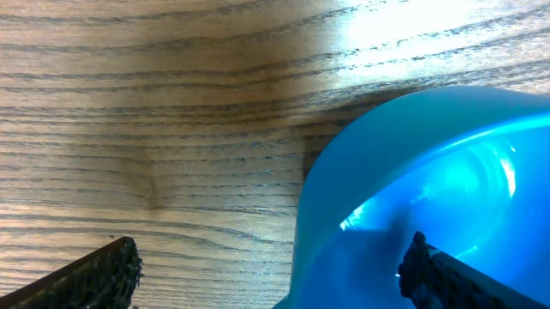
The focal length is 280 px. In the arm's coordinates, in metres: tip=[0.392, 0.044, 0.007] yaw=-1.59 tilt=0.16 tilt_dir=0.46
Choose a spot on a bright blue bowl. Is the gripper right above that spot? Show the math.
Bright blue bowl: at (461, 159)
Going straight down, the gripper lands at: (276, 232)
Gap right in the picture ≈ 0.060 m
Gap up in the picture ≈ 0.033 m
Picture right, in the arm's axes = (cos(yaw), sin(yaw)) = (cos(-1.59), sin(-1.59)) = (-0.019, -1.000)
Picture up, in the arm's axes = (-sin(yaw), cos(yaw)) = (1.000, -0.019)
Move = gap right · picture right + gap up · picture up = 0.060 · (-0.019, -1.000) + 0.033 · (1.000, -0.019) = (0.032, -0.061) m
Target = tip + move = (0.392, 0.044) + (0.032, -0.061) = (0.424, -0.017) m
Length of the move = √(0.032² + (-0.061)²) = 0.069 m
Lined up (within 0.02 m)? 0.069 ≥ 0.02, so no
